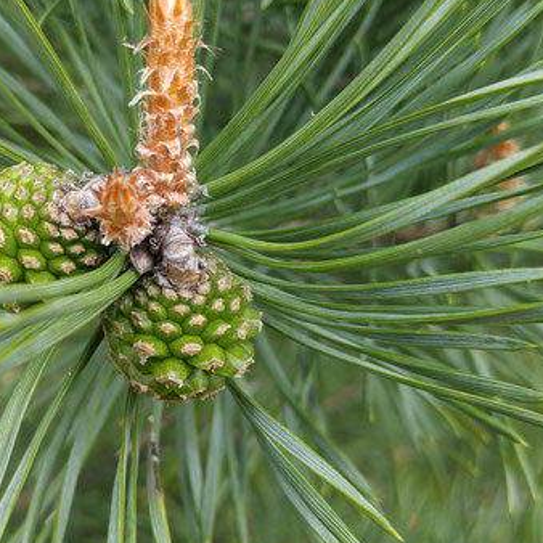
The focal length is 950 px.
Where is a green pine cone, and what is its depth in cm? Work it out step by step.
Position in the image: (183, 334)
Edge pixels: (110, 355), (259, 314)
Size in the image = √((259 − 110)² + (355 − 314)²) = 155 px
Physical size ≈ 2.2 cm
Depth = focal length × physical size ÷ size in the image = 950 × 2.2 ÷ 155 = 13.5 cm
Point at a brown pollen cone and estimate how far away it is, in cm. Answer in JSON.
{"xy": [167, 93], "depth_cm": 13.0}
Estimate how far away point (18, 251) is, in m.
0.13
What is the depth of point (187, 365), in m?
0.14
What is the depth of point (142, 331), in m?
0.14
